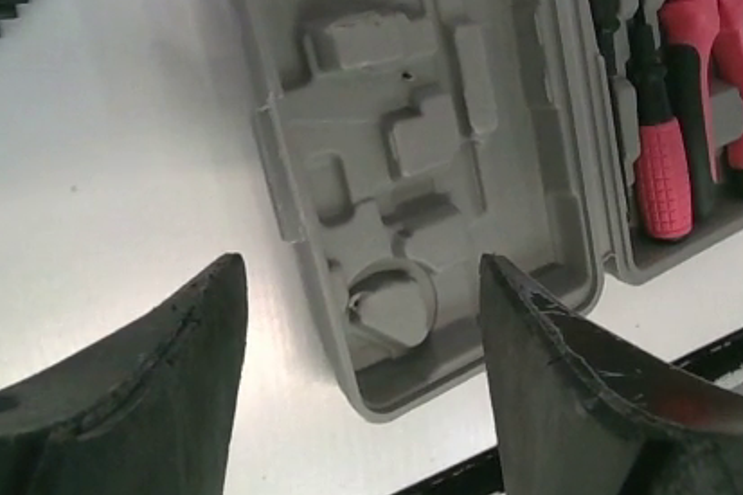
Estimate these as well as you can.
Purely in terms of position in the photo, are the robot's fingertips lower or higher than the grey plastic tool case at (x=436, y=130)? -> Lower.
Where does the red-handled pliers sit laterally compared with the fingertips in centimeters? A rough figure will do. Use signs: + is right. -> 15
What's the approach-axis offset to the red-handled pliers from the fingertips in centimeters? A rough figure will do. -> 17
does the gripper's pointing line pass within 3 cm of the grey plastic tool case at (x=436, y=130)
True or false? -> False.
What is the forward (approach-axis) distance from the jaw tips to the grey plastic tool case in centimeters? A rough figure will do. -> 9
